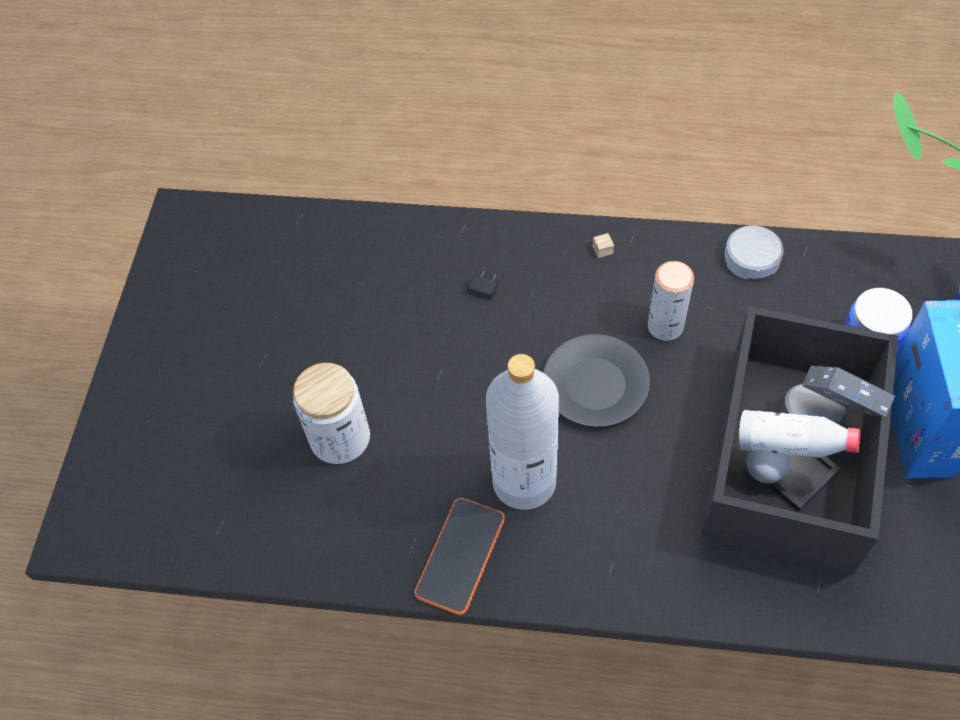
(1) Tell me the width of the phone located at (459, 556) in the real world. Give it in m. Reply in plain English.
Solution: 0.07 metres or so.
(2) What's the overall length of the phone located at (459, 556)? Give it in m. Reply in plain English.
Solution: About 0.15 metres, I think.
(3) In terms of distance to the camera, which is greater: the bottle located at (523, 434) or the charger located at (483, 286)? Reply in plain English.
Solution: Looks like the charger.
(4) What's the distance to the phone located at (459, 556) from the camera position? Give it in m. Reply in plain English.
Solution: Roughly 1.44 metres.
